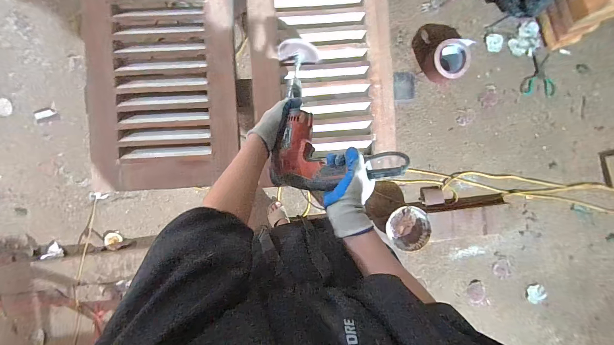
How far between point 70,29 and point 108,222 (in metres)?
1.064

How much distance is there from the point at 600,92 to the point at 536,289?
109.0cm

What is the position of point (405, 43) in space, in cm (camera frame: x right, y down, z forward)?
(51.2, -67.1, 143.4)

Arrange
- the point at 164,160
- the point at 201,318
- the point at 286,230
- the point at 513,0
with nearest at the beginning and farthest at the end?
the point at 201,318
the point at 286,230
the point at 164,160
the point at 513,0

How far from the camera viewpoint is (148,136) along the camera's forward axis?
63.9 cm

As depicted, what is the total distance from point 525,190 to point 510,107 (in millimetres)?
443

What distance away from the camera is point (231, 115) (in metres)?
0.642

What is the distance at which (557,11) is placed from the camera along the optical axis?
1362mm

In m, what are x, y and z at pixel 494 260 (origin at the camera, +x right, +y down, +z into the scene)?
(1.003, 0.472, 1.484)

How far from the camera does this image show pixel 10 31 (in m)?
1.414

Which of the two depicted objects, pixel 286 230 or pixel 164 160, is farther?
pixel 164 160

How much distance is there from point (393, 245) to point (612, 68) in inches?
57.53

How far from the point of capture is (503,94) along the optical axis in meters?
1.441

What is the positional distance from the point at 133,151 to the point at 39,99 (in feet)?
4.366

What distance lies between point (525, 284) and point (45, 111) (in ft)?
9.016

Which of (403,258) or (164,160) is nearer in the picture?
(164,160)

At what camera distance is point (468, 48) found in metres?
1.314

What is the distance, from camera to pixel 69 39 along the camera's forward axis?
1.491m

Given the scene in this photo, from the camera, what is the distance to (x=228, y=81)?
644mm

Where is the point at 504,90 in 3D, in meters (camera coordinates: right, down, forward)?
(1.028, -0.427, 1.441)

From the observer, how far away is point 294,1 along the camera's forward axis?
0.655 m

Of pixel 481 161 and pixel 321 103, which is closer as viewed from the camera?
pixel 321 103

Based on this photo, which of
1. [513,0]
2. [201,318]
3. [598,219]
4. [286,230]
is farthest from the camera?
[598,219]
